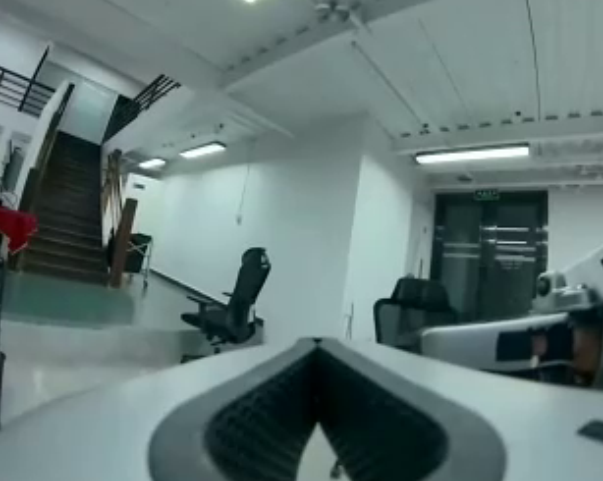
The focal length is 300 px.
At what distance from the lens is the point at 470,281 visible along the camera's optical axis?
14.580 ft

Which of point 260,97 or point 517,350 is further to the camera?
point 260,97

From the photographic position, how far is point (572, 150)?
9.105 ft

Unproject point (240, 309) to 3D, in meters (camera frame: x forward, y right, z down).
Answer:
(2.432, -0.498, 0.569)

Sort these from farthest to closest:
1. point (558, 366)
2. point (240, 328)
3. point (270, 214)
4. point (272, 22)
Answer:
point (270, 214) → point (240, 328) → point (272, 22) → point (558, 366)

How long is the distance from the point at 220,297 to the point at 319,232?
1878 mm

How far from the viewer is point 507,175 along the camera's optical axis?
3.815m

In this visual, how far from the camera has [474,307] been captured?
434.7 centimetres

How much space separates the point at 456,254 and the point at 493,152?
8.305 ft

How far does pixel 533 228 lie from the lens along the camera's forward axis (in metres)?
3.890

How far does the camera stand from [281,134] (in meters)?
3.888

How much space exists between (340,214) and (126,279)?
12.223 feet

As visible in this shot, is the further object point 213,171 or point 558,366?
point 213,171

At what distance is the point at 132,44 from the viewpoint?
6.652 feet

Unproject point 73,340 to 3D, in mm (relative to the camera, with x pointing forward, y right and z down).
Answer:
(2057, -1809, 850)

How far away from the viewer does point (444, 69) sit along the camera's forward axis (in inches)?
80.87

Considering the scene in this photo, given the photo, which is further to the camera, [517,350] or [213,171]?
[213,171]

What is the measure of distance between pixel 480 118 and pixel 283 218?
2524 millimetres

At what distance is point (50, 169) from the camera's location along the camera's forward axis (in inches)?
189.17

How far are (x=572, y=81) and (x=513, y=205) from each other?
277.9 cm

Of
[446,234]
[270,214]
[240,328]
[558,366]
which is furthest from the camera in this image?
[446,234]

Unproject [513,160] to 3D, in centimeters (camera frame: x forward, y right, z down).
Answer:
(336.7, 287.7, -101.9)

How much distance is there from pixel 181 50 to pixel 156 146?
12.291ft
